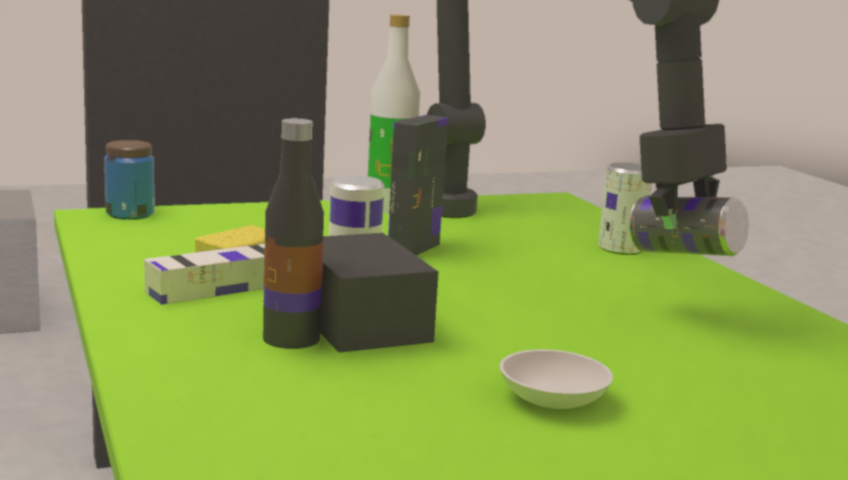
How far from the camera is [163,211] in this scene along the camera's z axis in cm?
159.9

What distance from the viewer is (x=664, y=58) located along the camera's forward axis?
46.85 inches

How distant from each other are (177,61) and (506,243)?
125.3cm

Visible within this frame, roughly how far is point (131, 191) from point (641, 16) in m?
0.759

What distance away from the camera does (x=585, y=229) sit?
1.643 m

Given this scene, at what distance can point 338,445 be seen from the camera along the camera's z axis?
897 mm

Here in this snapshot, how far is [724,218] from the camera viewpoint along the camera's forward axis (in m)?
1.172

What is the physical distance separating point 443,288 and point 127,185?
1.663 ft

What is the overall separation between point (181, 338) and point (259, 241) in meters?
0.282

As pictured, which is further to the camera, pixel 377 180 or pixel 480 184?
pixel 480 184

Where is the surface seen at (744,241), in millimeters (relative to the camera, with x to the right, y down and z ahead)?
(361, 2, 1207)

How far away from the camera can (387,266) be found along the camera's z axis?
112.3cm

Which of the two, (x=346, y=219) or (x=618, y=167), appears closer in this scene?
(x=346, y=219)

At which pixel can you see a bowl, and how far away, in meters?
[555,377], 1.049 meters

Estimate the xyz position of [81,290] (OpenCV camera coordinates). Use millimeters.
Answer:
(-395, 58, 1236)

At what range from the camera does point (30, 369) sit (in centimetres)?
326.7

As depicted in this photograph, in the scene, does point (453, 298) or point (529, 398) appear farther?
point (453, 298)

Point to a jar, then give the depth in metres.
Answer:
[129,180], 1.520 metres

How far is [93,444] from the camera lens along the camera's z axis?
2.747 meters
